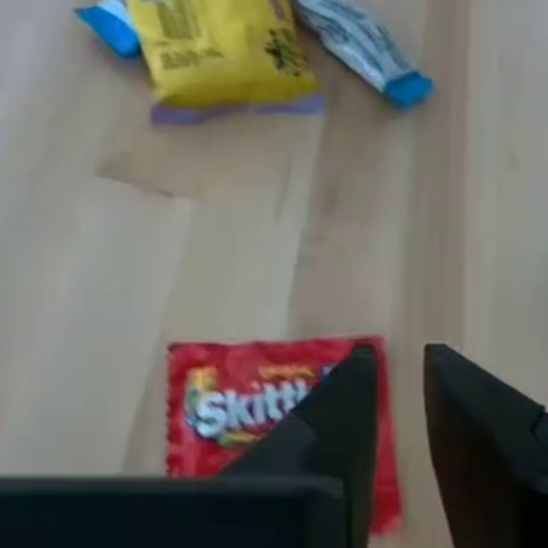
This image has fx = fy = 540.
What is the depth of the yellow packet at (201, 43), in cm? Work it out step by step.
Real span ~ 6.8 cm
Edges: (146, 61), (292, 16)
Span in the image = sqrt((292 - 146)**2 + (61 - 16)**2) = 153 px
Depth = focal length * real span / span in the image = 540 * 6.8 / 153 = 24.0 cm
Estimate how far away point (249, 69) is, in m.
0.229
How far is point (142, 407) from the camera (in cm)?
19.1
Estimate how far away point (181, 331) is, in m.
0.204
